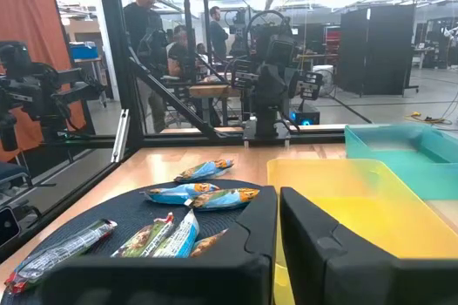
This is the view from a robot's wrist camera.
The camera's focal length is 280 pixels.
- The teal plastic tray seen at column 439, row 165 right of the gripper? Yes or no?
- Yes.
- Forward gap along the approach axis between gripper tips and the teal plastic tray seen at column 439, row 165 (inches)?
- Roughly 12.5 in.
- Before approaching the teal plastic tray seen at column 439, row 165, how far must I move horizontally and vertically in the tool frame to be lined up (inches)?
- 11.3 in to the right, 4.5 in down.
